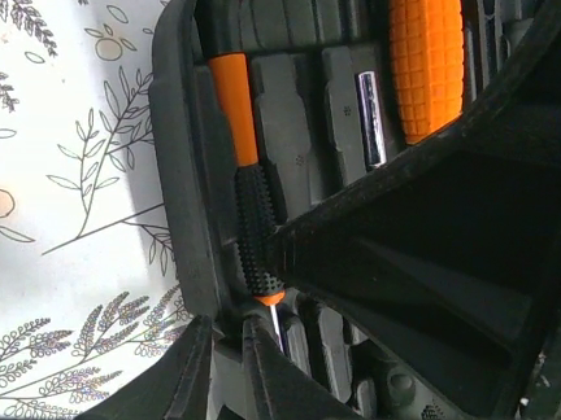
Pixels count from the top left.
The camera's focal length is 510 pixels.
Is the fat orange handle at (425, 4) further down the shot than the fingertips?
No.

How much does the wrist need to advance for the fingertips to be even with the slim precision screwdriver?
30 mm.

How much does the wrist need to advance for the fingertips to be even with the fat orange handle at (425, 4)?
105 mm.

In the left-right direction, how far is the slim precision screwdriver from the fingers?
9 mm right.

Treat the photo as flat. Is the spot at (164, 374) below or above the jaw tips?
Below.

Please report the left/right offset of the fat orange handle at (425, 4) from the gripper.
72 mm right.

